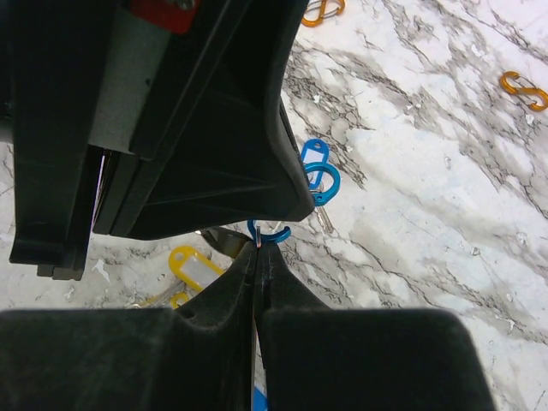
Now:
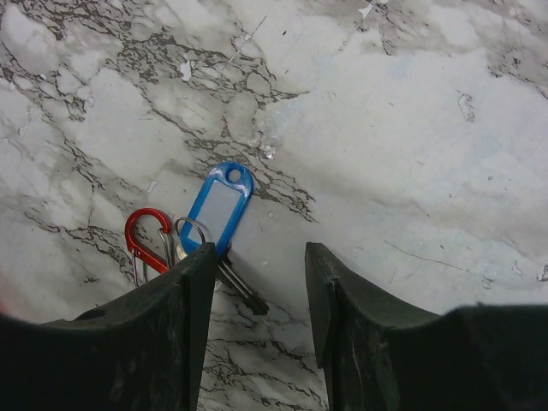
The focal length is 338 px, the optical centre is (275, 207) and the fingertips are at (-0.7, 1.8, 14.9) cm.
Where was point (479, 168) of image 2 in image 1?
[449, 191]
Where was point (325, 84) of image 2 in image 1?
[384, 129]
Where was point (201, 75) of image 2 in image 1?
[324, 103]
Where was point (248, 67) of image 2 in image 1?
[348, 109]
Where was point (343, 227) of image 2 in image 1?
[378, 197]
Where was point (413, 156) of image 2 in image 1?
[420, 175]
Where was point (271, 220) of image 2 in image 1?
[341, 181]
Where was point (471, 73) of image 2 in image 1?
[451, 149]
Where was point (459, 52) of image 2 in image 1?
[447, 139]
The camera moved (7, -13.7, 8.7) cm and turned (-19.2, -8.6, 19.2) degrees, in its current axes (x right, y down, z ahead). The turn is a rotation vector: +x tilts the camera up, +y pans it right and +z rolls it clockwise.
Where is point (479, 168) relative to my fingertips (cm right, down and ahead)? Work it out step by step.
Same point in image 1: (449, 191)
Lens distortion: small
Without the rotation = (449, 191) rotated by (19.2, 8.6, -19.2) degrees = (504, -17)
Shift in y = -17 - 168 = -185 px
Pixels from centre = -17 - 207 = -224 px
Depth = (focal length * move down - pixels from centre * move ahead) / shift = (338 * (-13.7) - (-224) * 8.7) / (-185) = (-4630.6 - (-1948.8)) / (-185) = -2681.8 / (-185) = 14.5 cm
Right of the camera = (x - centre x) * depth / focal length = (479 - 275) * 14.5 / 338 = 8.8 cm
Down from the camera = (y - centre y) * depth / focal length = (168 - 207) * 14.5 / 338 = -1.7 cm
From the fingertips = (right, down, depth) - fingertips = (8.8, -1.7, 14.5) - (-0.7, 1.8, 14.9) = (9.5, -3.5, -0.4) cm
Between the fingers? no
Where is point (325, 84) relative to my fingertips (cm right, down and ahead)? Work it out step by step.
Same point in image 1: (384, 129)
Lens distortion: small
Without the rotation = (384, 129) rotated by (19.2, 8.6, -19.2) degrees = (406, -66)
Shift in y = -66 - 84 = -150 px
Pixels from centre = -66 - 207 = -273 px
Depth = (focal length * move down - pixels from centre * move ahead) / shift = (338 * (-13.7) - (-273) * 8.7) / (-150) = (-4630.6 - (-2375.1)) / (-150) = -2255.5 / (-150) = 15.0 cm
Right of the camera = (x - centre x) * depth / focal length = (325 - 275) * 15.0 / 338 = 2.2 cm
Down from the camera = (y - centre y) * depth / focal length = (84 - 207) * 15.0 / 338 = -5.5 cm
From the fingertips = (right, down, depth) - fingertips = (2.2, -5.5, 15.0) - (-0.7, 1.8, 14.9) = (2.9, -7.3, 0.1) cm
Between the fingers? no
